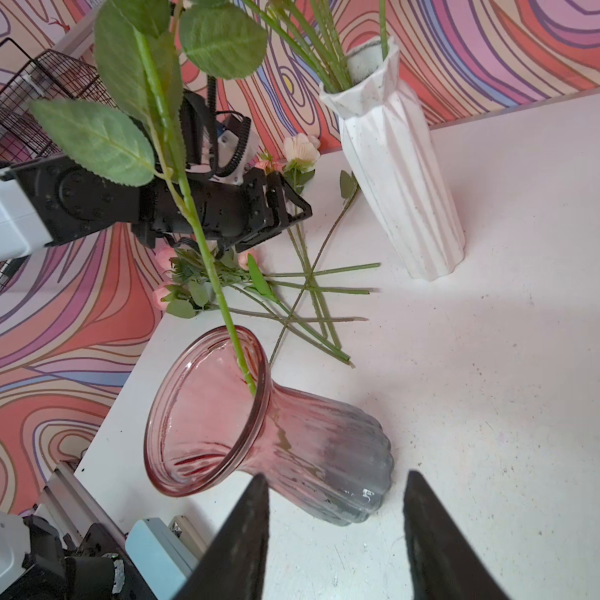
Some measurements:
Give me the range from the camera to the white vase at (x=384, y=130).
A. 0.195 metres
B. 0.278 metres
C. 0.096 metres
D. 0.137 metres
B
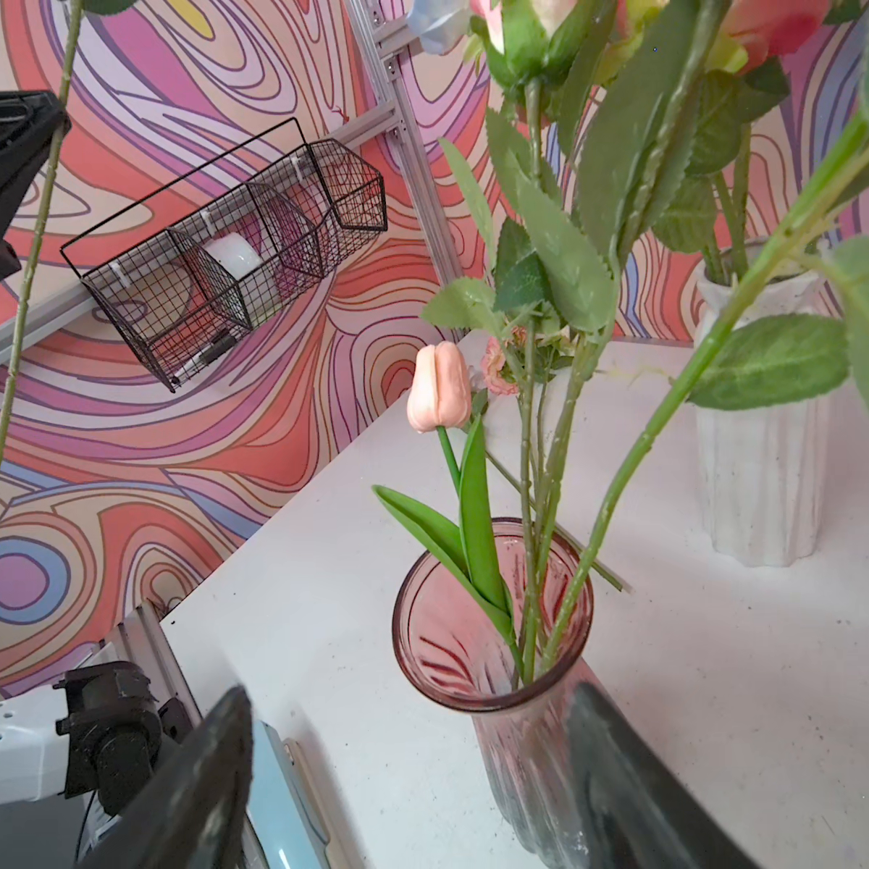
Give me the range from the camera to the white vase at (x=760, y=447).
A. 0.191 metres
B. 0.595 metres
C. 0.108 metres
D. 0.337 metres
D
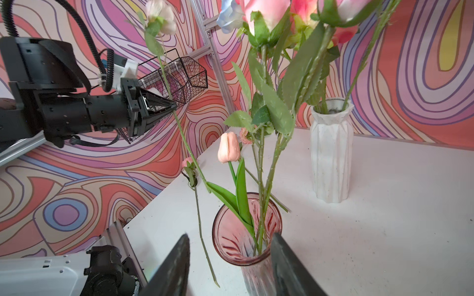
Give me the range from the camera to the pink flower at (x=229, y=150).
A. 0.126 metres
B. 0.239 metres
B
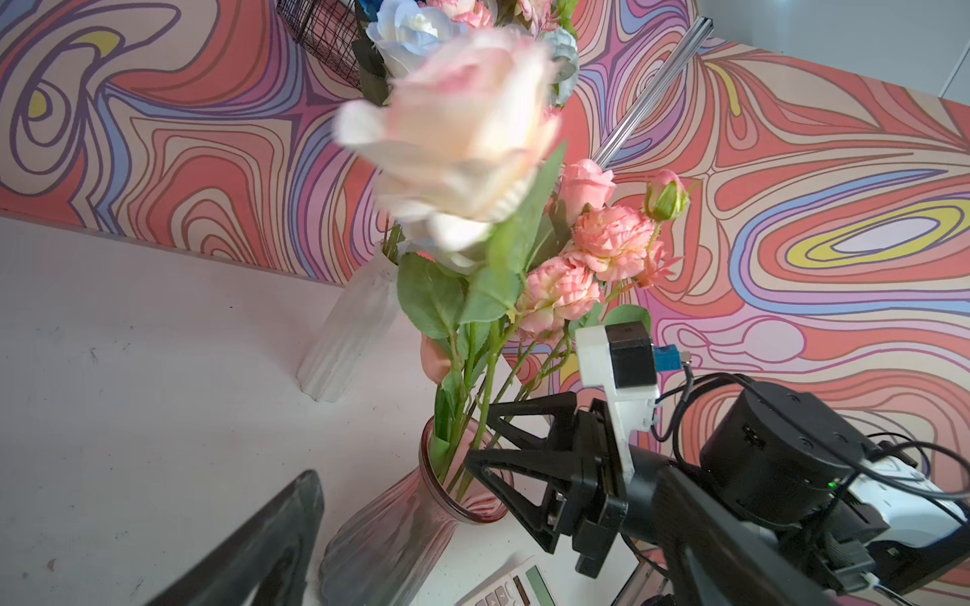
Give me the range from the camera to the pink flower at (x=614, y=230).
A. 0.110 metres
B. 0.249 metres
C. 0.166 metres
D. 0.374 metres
B
